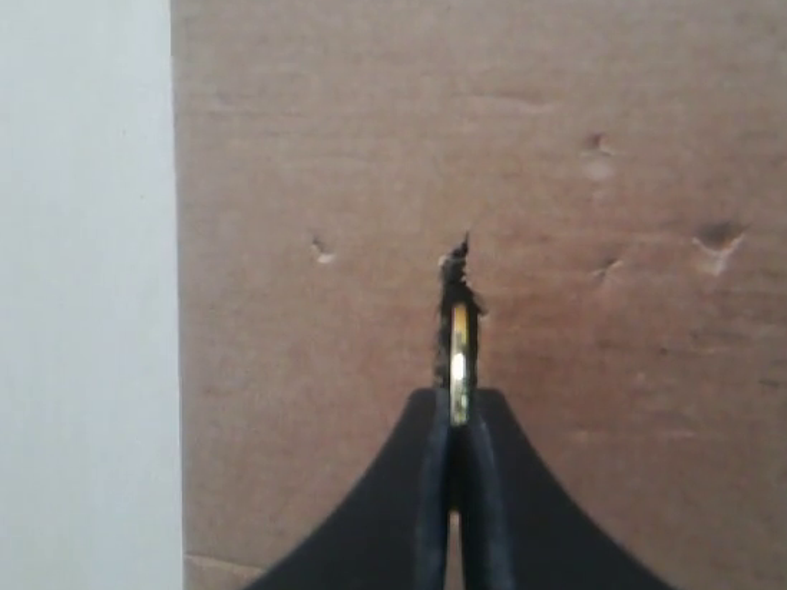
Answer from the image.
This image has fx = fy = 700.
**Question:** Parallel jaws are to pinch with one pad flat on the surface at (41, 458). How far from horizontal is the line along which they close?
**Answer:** 90 deg.

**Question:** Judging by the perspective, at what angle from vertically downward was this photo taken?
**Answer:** 24 deg.

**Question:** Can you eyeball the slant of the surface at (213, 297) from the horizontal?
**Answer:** 1 deg.

